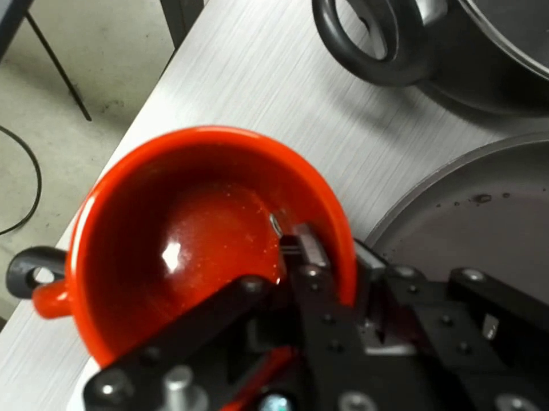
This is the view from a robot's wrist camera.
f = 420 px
Prompt: Which one is less deep in the scene, the spot at pixel 5,218 or the cup seen at 207,240?
Response: cup seen at 207,240

Prompt: Does the spot at pixel 34,245 or the spot at pixel 317,115 sit farther from the camera?
Response: spot at pixel 34,245

Prompt: In terms of distance to the camera, which is greater: the spot at pixel 453,236 or the spot at pixel 488,289?
Response: spot at pixel 453,236

Prompt: Distance from the spot at pixel 453,236 to the cup seen at 207,240, in centimeters? Round it.
Response: 22

